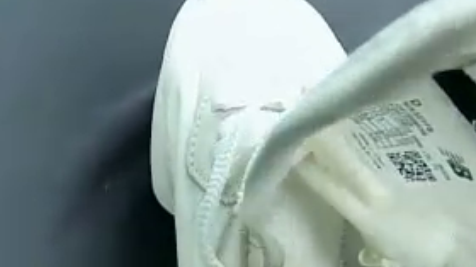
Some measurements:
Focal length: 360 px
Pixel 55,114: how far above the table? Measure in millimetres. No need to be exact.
about 0 mm
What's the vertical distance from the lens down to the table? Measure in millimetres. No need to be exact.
about 182 mm
